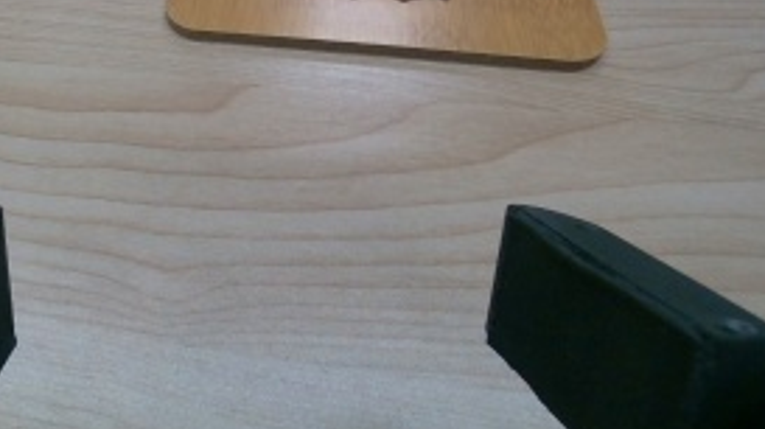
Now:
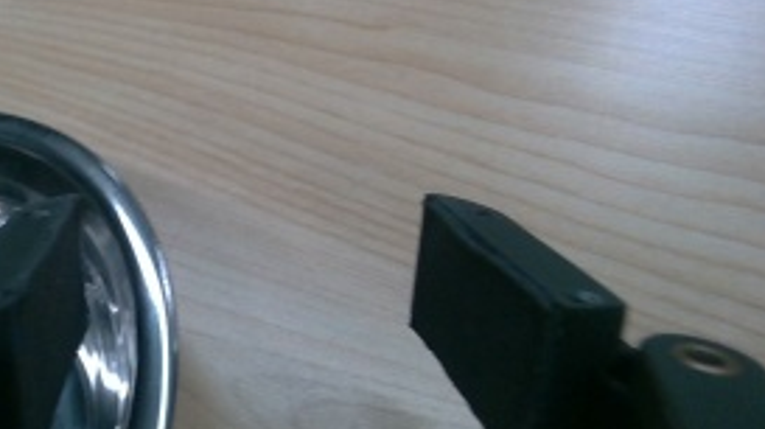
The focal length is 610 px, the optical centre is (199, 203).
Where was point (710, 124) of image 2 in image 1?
[102, 100]
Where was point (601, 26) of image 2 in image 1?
[38, 24]
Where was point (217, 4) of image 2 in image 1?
out of view
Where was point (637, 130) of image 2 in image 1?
[46, 115]
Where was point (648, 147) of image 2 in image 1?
[52, 128]
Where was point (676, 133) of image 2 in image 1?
[76, 112]
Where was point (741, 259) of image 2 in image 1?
[99, 214]
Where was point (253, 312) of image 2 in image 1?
out of view
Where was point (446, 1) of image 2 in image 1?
out of view
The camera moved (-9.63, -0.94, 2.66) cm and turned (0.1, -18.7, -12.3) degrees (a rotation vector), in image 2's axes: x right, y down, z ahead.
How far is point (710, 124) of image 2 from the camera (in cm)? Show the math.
In image 1: (102, 100)
Lens distortion: small
With the camera's turn undone = (102, 100) rotated by (-0.1, 18.7, 12.3) degrees = (326, 103)
Parallax in x = 326 - 710 = -384 px
Pixels from centre = 326 - 199 = 127 px
Depth = (focal length * move right - pixels from centre * move ahead) / parallax = (610 * (-9.63) - 127 * 2.66) / (-384) = (-5874.3 - 337.82) / (-384) = -6212.12 / (-384) = 16.2 cm
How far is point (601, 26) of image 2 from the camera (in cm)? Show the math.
In image 1: (38, 24)
Lens distortion: small
With the camera's turn undone = (38, 24) rotated by (-0.1, 18.7, 12.3) degrees = (280, 21)
Parallax in x = 280 - 601 = -321 px
Pixels from centre = 280 - 199 = 81 px
Depth = (focal length * move right - pixels from centre * move ahead) / parallax = (610 * (-9.63) - 81 * 2.66) / (-321) = (-5874.3 - 215.46) / (-321) = -6089.76 / (-321) = 19.0 cm
